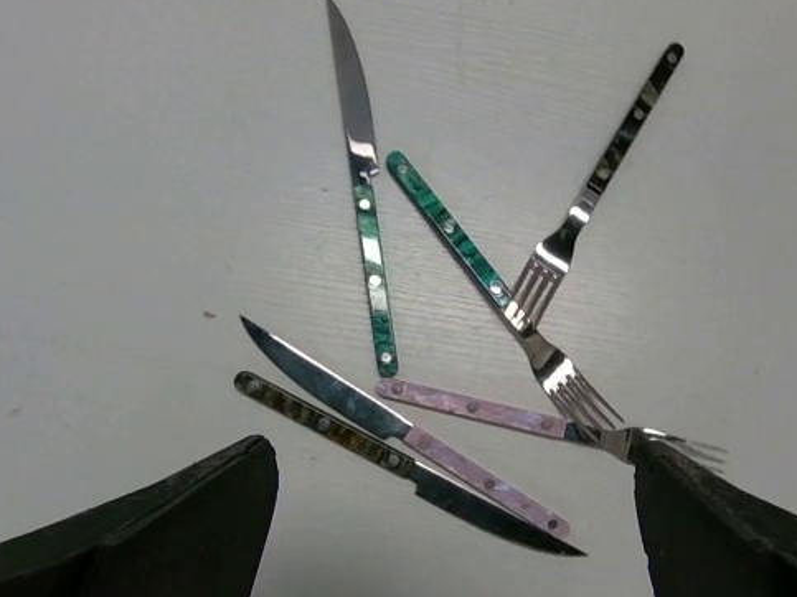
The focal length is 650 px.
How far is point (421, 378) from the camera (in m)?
0.39
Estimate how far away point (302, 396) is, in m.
0.38
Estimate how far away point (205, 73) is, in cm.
38.5
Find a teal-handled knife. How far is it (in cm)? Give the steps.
Pixel: (358, 122)
Endpoints: (343, 15), (392, 374)
Span in pixels = √((392 − 343)² + (374 − 15)²) = 362 px
Real span ≈ 22.3 cm
Distance = focal length × real span / span in pixels = 650 × 22.3 / 362 = 40.0 cm
